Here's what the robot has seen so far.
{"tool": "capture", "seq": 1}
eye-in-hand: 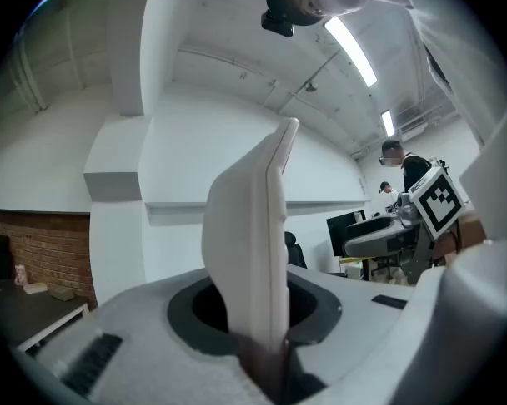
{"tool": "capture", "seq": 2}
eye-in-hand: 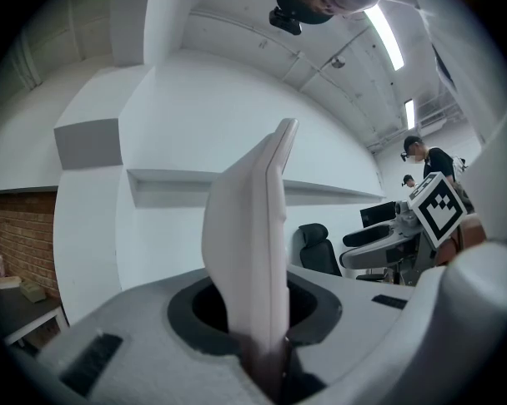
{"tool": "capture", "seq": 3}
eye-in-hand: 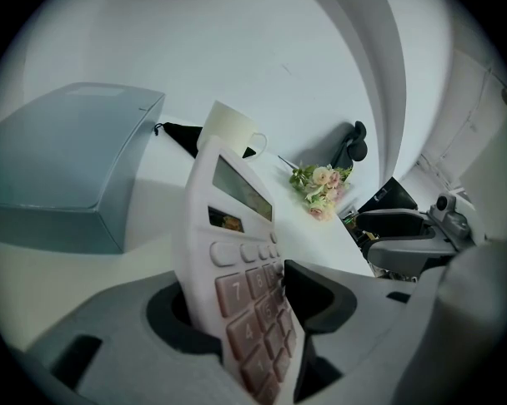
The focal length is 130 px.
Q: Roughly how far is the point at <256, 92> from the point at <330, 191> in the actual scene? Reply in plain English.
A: About 37 centimeters, straight-line.
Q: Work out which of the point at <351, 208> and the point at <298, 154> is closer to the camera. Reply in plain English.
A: The point at <298, 154> sits closer.
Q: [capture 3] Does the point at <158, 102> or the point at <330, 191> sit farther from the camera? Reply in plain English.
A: The point at <330, 191> is the more distant one.
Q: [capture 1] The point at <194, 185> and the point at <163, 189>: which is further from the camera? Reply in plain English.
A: My answer is the point at <194, 185>.
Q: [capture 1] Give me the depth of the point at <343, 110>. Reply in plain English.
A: 201 centimeters from the camera.
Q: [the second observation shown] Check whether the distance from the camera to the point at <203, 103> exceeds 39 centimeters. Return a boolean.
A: True
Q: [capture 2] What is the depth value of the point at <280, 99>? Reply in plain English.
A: I'd say 117 centimeters.
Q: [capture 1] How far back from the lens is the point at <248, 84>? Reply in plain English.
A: I'd estimate 145 centimeters.
